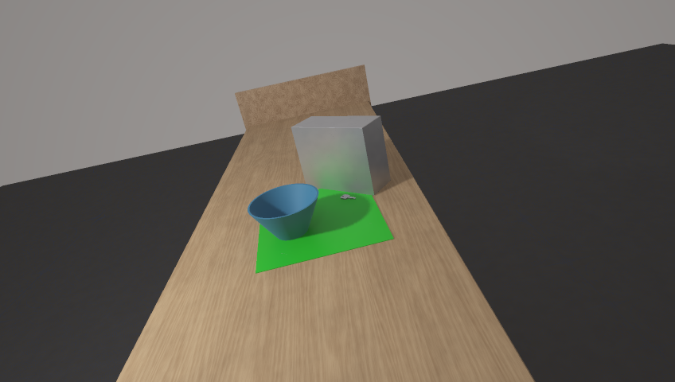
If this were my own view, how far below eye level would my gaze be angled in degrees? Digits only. 25
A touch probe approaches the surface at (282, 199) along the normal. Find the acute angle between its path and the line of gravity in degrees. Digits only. 63
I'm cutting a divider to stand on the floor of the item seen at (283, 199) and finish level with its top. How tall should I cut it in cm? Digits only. 7.0
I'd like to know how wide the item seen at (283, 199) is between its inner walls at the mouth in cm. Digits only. 13.9
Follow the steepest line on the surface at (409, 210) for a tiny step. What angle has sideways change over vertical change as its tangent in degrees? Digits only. 90
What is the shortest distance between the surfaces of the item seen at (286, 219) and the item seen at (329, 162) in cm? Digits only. 11.0
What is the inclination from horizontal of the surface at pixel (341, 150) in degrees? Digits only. 90
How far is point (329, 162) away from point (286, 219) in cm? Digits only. 24.0
